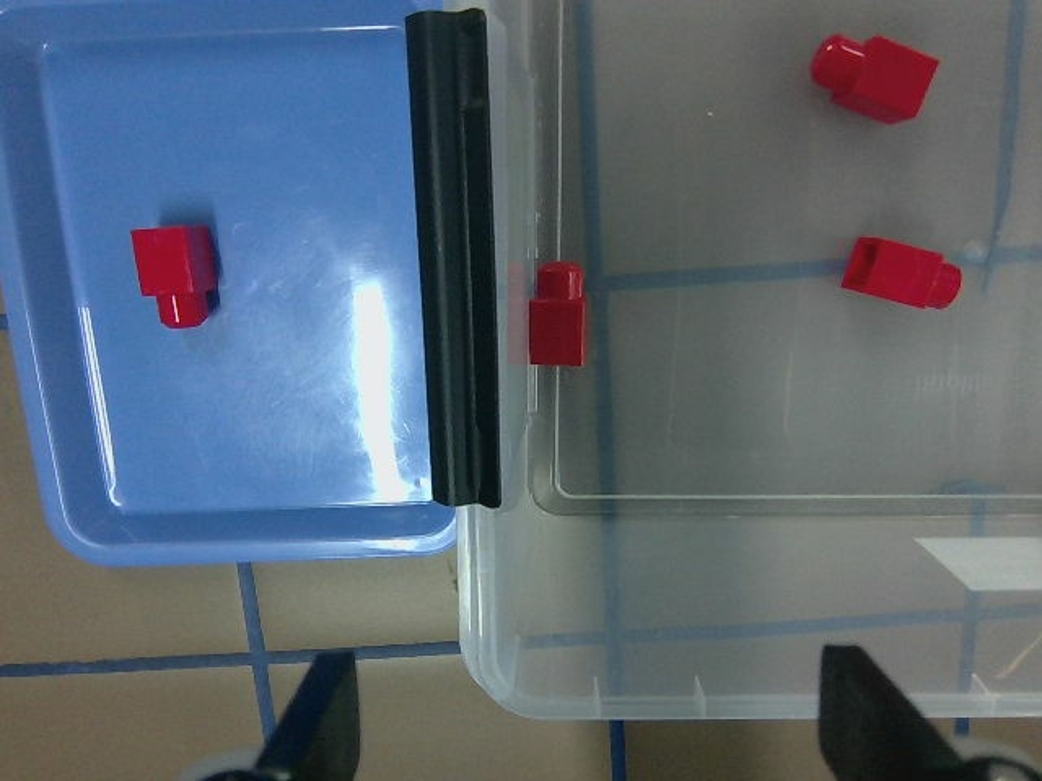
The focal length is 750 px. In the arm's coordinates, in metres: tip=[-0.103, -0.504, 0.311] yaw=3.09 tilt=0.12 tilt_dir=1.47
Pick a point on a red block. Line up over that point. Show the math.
Red block: at (876, 77)
Where the gripper would land: (548, 375)
Offset right in the picture: about 0.173 m
Offset up in the picture: about 0.166 m
Picture right, in the arm's axes = (cos(yaw), sin(yaw)) = (cos(3.09), sin(3.09)) = (-0.999, 0.052)
Picture up, in the arm's axes = (-sin(yaw), cos(yaw)) = (-0.052, -0.999)
Move = offset right * picture right + offset up * picture up = 0.173 * (-0.999, 0.052) + 0.166 * (-0.052, -0.999) = (-0.181, -0.157) m
Goal = tip + move = (-0.103, -0.504) + (-0.181, -0.157) = (-0.284, -0.661) m
Length of the move = sqrt((-0.181)^2 + (-0.157)^2) = 0.240 m
Lined up already (within 0.02 m)? 0.240 >= 0.02, so no
